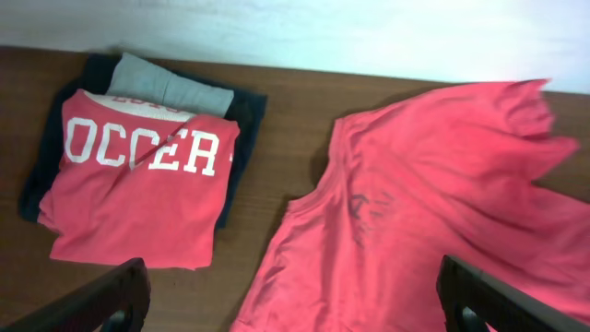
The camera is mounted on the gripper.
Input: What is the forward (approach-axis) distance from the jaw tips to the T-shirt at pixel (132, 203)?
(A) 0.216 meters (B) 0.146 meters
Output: A
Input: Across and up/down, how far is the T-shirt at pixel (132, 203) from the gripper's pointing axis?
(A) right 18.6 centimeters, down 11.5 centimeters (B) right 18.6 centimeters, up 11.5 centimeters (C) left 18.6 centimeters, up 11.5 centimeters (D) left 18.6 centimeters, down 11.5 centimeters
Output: D
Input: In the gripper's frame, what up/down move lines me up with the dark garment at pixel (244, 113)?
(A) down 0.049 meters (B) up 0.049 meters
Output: A
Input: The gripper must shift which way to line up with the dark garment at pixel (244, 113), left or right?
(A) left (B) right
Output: A
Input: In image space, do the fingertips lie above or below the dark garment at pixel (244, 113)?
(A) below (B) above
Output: A
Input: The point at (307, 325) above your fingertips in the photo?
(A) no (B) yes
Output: A
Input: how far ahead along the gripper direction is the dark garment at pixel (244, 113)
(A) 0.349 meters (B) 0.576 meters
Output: A
